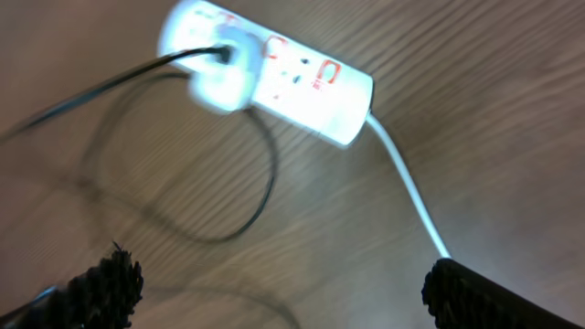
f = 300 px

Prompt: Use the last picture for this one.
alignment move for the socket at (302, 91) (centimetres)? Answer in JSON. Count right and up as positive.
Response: {"right_cm": 1.0, "up_cm": 1.8}

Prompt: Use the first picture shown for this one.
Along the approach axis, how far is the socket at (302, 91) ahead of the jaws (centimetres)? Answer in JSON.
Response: {"result_cm": 20.2}

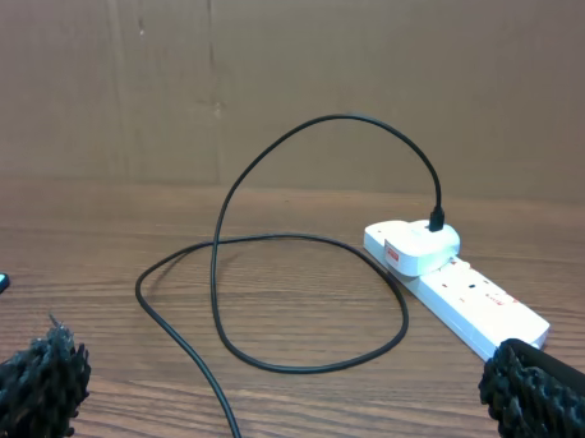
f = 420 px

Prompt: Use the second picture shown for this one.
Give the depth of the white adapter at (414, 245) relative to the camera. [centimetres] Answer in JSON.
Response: {"result_cm": 38.6}

